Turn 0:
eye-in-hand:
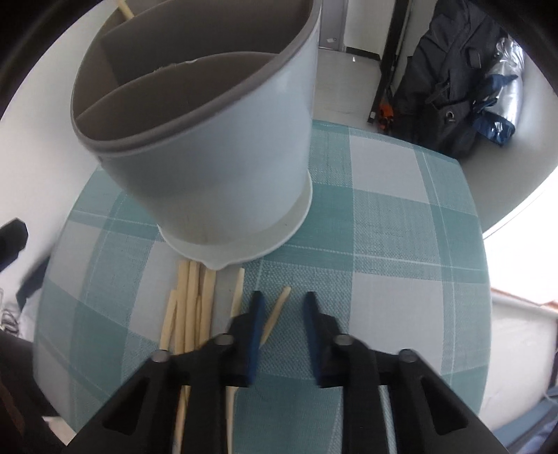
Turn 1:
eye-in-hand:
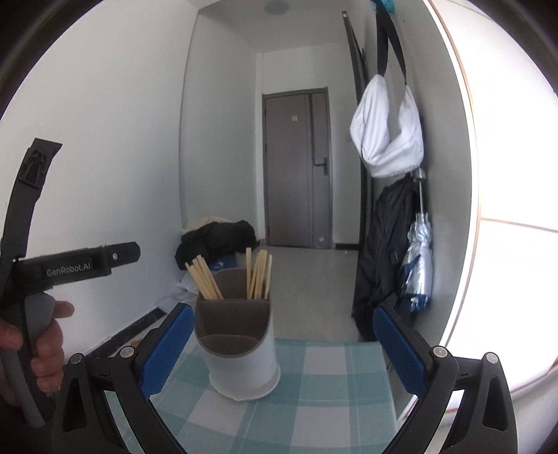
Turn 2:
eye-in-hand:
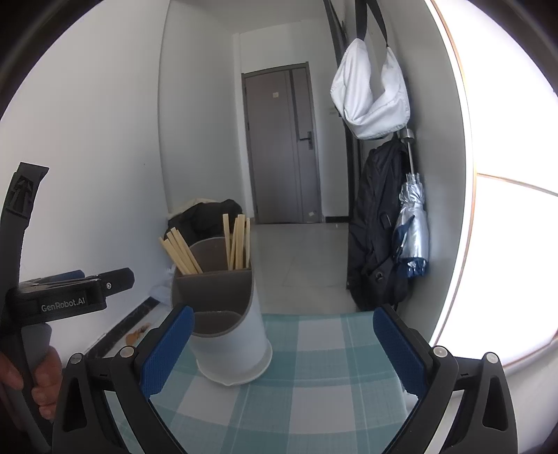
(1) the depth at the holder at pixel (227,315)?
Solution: 22.7 cm.
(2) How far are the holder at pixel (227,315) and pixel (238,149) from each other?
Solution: 248.9 cm.
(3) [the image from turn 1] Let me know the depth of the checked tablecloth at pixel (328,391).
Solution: 26.7 cm.
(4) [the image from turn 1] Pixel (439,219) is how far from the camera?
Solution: 38.1 cm.
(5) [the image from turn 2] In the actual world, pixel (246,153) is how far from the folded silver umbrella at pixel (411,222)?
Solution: 241.0 cm.
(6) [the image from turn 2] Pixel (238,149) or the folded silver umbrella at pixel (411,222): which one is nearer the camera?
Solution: The folded silver umbrella at pixel (411,222).
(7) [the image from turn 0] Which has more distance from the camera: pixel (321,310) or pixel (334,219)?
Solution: Pixel (334,219).
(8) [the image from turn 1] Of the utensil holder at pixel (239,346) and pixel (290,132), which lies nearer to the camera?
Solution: The utensil holder at pixel (239,346).
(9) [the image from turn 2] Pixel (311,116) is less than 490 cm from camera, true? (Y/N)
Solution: Y.
